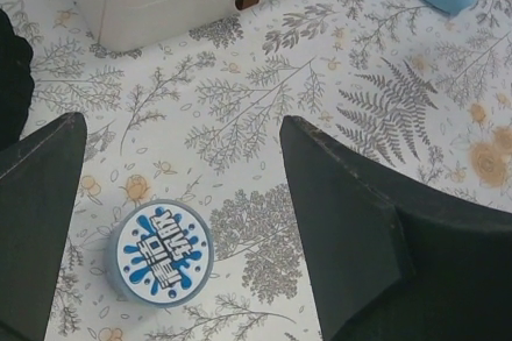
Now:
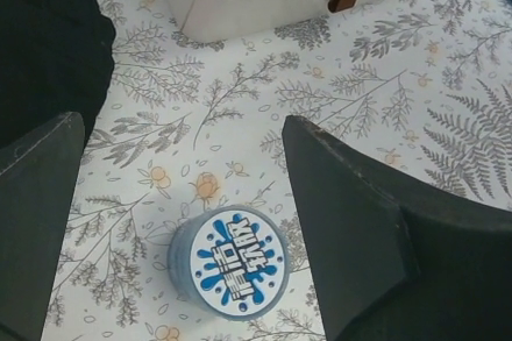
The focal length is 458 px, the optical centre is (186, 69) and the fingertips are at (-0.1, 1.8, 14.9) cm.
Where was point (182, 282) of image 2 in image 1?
[116, 281]
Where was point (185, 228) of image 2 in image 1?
[116, 230]
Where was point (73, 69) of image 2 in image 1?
out of view
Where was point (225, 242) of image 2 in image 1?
[149, 235]
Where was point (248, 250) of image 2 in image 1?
[172, 240]
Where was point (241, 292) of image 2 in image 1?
[169, 280]
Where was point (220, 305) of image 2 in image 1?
[150, 295]
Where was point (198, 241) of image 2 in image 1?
[123, 238]
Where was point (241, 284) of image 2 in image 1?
[169, 273]
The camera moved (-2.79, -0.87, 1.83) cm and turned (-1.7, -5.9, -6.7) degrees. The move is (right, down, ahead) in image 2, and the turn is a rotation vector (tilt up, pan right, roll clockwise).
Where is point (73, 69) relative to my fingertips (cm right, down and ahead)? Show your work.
Same point in image 1: out of view, so can't triangulate
Depth ≈ 33.2 cm
Right of the camera = (x - centre x) · depth / focal length = (73 - 186) · 33.2 / 458 = -8.2 cm
Down from the camera = (y - centre y) · depth / focal length = (69 - 69) · 33.2 / 458 = 0.0 cm
From the fingertips = (right, down, depth) - fingertips = (-8.2, 0.0, 33.2) - (-0.1, 1.8, 14.9) = (-8.1, -1.8, 18.3) cm
Between the fingers? no
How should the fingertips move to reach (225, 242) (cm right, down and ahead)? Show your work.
Same point in image 1: (149, 235)
Lens distortion: small
Without the rotation = (149, 235) rotated by (1.7, 5.9, 6.7) degrees = (178, 216)
Shift in x = 178 - 225 = -47 px
Pixels from centre = 178 - 186 = -8 px
Depth = (focal length · move right - pixels from centre · move ahead) / shift = (458 · (-2.79) - (-8) · 1.83) / (-47) = (-1277.82 - (-14.64)) / (-47) = -1263.18 / (-47) = 26.9 cm
Right of the camera = (x - centre x) · depth / focal length = (225 - 186) · 26.9 / 458 = 2.3 cm
Down from the camera = (y - centre y) · depth / focal length = (242 - 69) · 26.9 / 458 = 10.2 cm
From the fingertips = (right, down, depth) - fingertips = (2.3, 10.2, 26.9) - (-0.1, 1.8, 14.9) = (2.4, 8.4, 12.0) cm
Between the fingers? no
